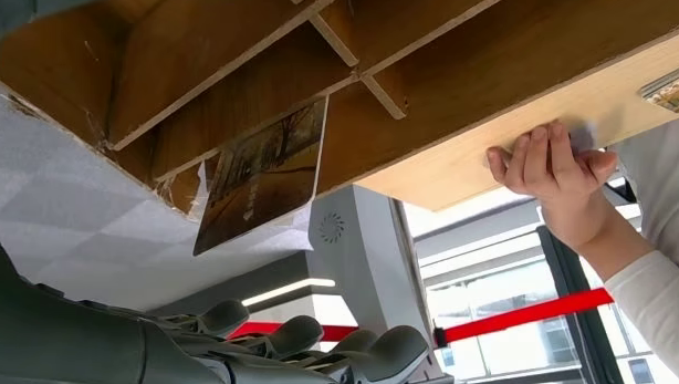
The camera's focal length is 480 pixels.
Q: Find a picture card. Give the pixel, then the depth in centimeters.
A: [262, 174], 16.0 centimeters
Q: distance camera the spot at [218, 131]
Answer in centimeters.
A: 18.8 centimeters
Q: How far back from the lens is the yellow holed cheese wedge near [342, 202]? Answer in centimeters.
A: I'd need a view that shows the yellow holed cheese wedge, and this one doesn't.
